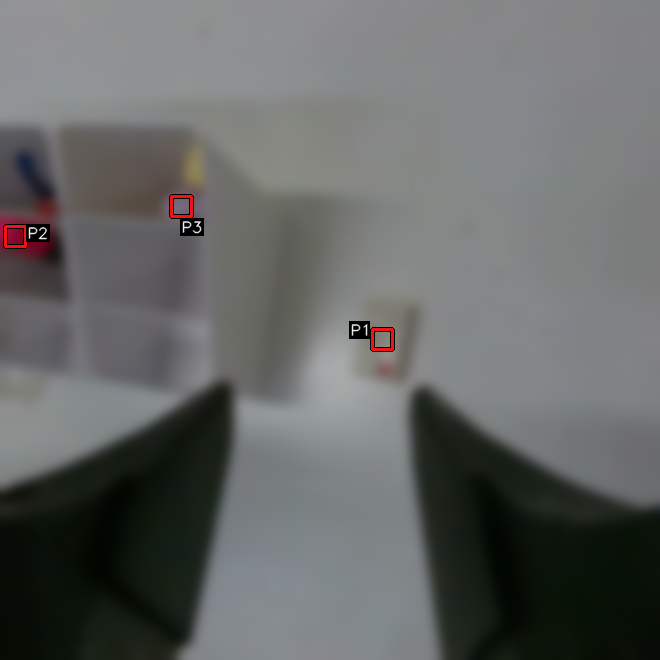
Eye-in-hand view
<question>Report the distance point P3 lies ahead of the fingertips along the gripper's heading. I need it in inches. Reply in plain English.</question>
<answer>Around 6.0 inches forward.</answer>
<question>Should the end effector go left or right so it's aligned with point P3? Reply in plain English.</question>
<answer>I'm going with left.</answer>
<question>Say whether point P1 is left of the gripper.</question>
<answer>Nope.</answer>
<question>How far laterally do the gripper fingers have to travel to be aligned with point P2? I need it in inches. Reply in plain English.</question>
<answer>About 7.9 inches left, I think.</answer>
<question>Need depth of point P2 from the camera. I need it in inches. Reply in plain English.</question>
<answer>It's 13.3 inches away.</answer>
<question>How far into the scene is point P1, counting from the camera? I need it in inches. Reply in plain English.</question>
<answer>Roughly 14.0 inches from the viewpoint.</answer>
